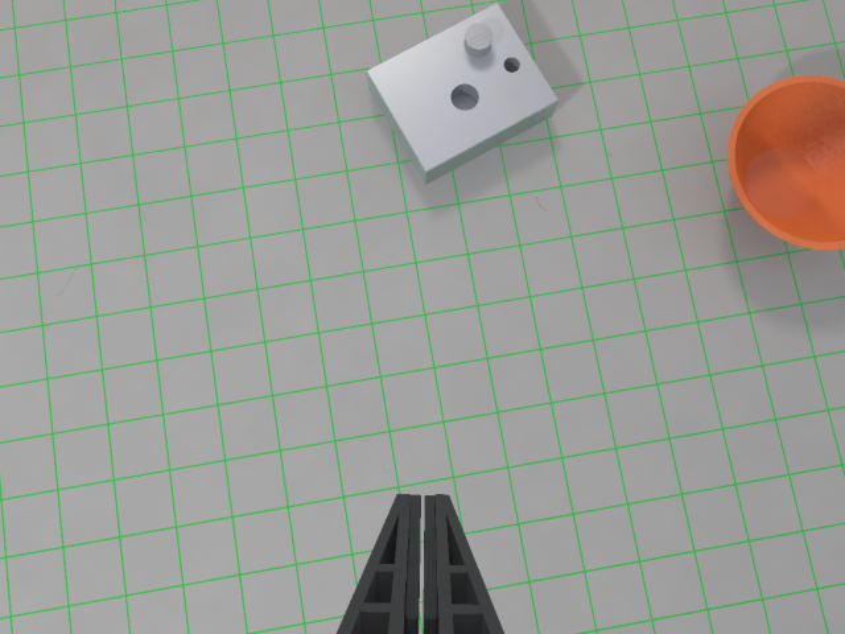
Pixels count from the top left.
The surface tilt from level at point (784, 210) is 2°.
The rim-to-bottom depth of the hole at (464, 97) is 12 mm.
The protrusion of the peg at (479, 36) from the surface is 7 mm.
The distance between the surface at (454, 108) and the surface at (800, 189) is 184 mm.
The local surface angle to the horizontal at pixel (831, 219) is 54°.
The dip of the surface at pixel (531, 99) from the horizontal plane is 0°.
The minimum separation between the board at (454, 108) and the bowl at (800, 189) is 82 mm.
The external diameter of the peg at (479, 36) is 14 mm.
